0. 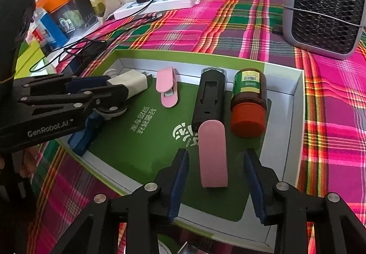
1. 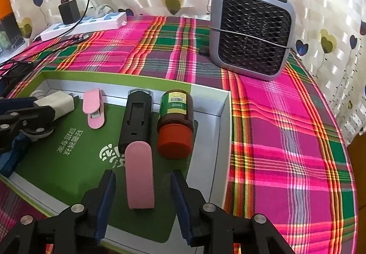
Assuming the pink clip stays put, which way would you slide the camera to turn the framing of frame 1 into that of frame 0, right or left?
left
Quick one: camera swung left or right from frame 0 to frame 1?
right
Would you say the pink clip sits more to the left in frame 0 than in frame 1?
no
